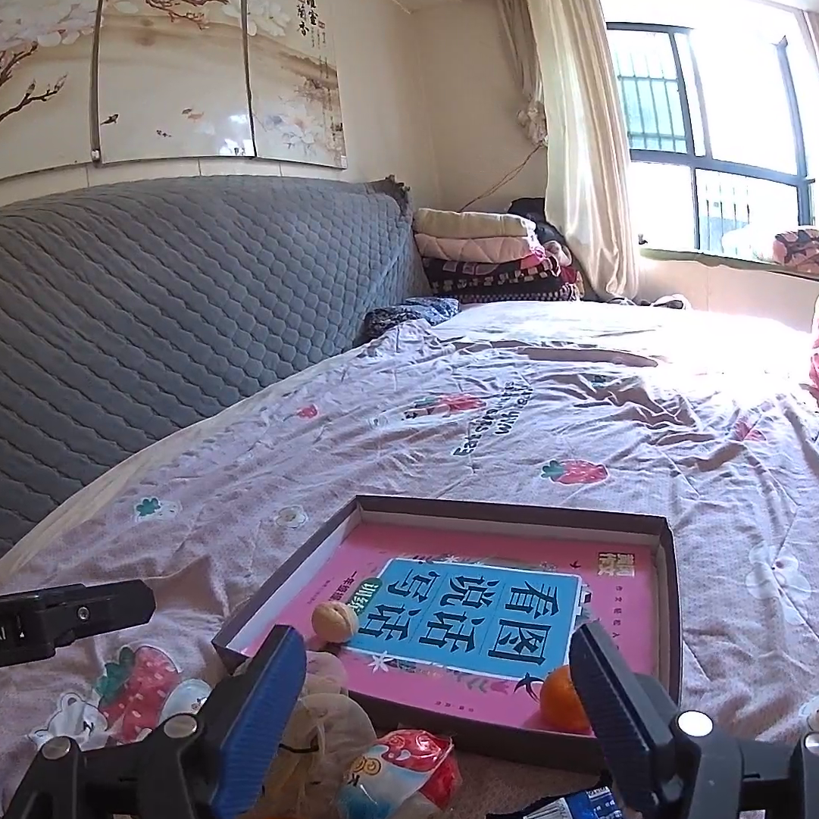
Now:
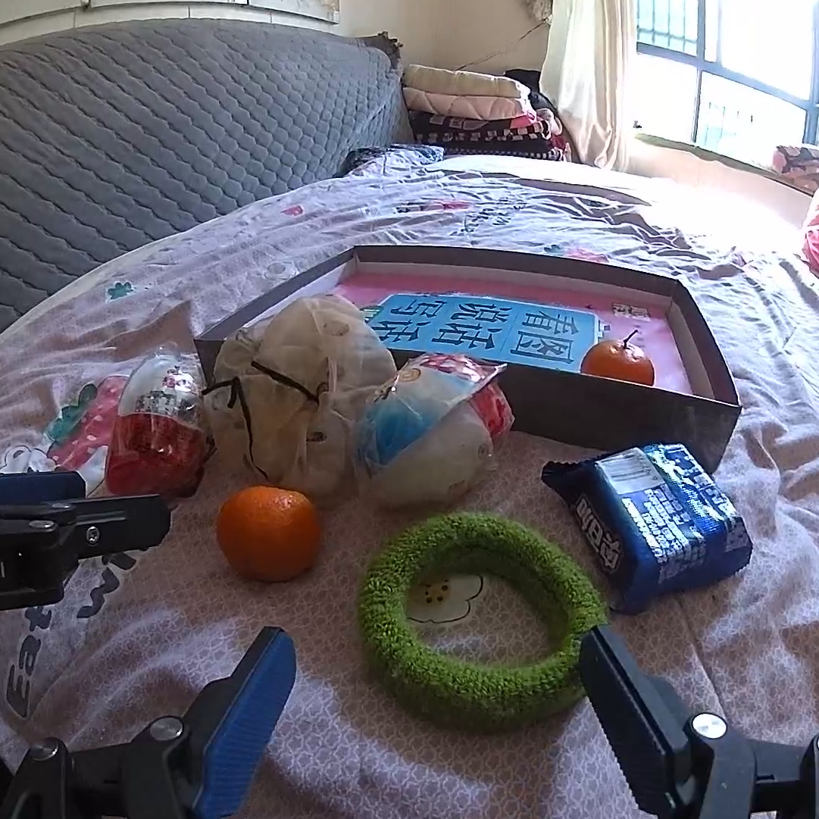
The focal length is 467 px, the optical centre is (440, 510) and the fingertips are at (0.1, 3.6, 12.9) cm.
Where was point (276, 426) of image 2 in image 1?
[280, 784]
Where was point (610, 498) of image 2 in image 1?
out of view
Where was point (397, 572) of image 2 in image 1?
out of view
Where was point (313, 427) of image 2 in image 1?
[309, 779]
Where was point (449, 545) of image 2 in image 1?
out of view
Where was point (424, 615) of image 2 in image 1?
out of view
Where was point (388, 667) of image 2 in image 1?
out of view
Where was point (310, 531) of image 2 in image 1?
out of view
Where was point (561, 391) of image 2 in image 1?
[513, 736]
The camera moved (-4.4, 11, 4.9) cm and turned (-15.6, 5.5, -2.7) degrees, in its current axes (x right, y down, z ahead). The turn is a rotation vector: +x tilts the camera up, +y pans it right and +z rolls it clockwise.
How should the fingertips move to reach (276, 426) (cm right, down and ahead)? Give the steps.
Same point in image 1: (280, 784)
Lens distortion: too large to triangulate
Estimated depth ≈ 17.1 cm
Right of the camera ≈ -6.4 cm
Down from the camera ≈ -3.3 cm
From the fingertips = (right, down, depth) - fingertips = (-6.4, -3.3, 17.1) - (0.1, 3.6, 12.9) = (-6.5, -6.9, 4.2) cm
Would closing now pinch that exact spot? no
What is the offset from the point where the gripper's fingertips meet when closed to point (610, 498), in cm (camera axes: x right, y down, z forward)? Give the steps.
Same point in image 1: out of view, so can't triangulate
Estimated depth ≈ 15.5 cm
Right of the camera ≈ 5.9 cm
Down from the camera ≈ -0.4 cm
From the fingertips = (right, down, depth) - fingertips = (5.9, -0.4, 15.5) - (0.1, 3.6, 12.9) = (5.8, -4.0, 2.6) cm
Would closing now pinch that exact spot? no
